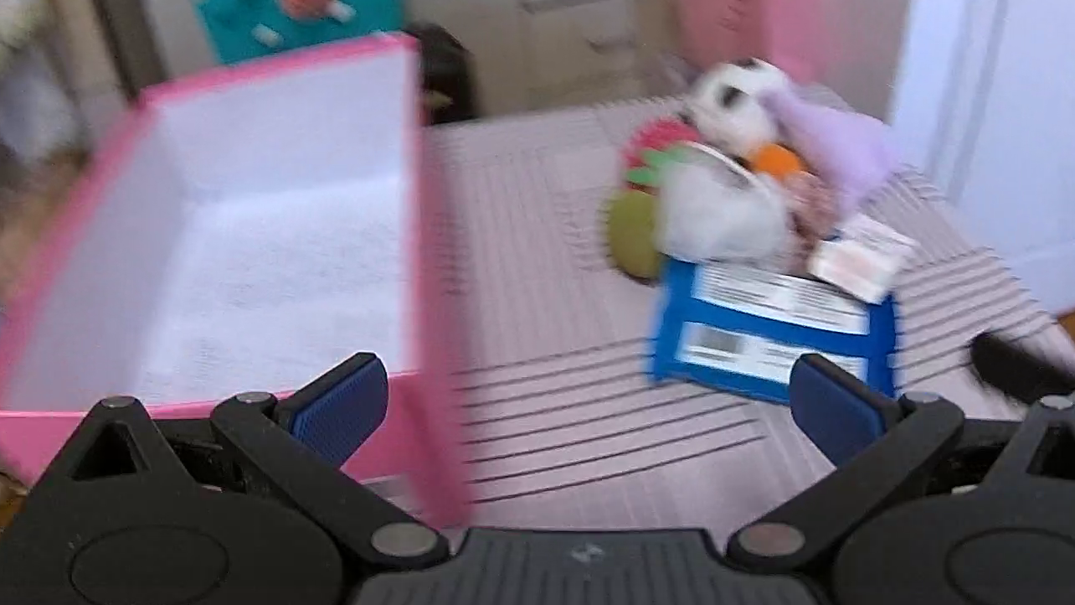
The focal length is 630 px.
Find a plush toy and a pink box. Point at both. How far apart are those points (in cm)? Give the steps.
Plush toy: at (726, 112), depth ≈ 41.2 cm
Pink box: at (256, 230), depth ≈ 40.2 cm
Gap in the image plane ≈ 33.9 cm
Depth gap = 41.2 - 40.2 = 1.0 cm
Straight-line distance = sqrt(gap in the image plane^2 + depth gap^2) = sqrt(33.9^2 + 1.0^2) = 33.9 cm
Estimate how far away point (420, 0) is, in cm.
106.6
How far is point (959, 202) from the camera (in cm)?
78.9
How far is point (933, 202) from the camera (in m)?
0.400
